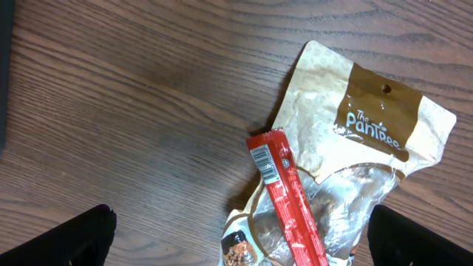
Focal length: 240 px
**Question:** How far ahead along the tool axis is the brown header from the TCP?
**Answer:** 11.3 cm ahead.

**Question:** Quick one: lateral offset from the jaws to the beige snack pouch?
**Answer:** From here, 10.4 cm right.

**Question:** From the wrist camera's point of view, how high or low is the brown header relative to the gripper's aim?
**Answer:** Around 0.5 cm up, I think.

**Question:** left or right of the gripper, the red stick pack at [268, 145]?
**Answer:** Right, no doubt.

**Question:** Determine the left-right offset of the brown header from the fingertips.
**Answer:** From here, 11.5 cm right.

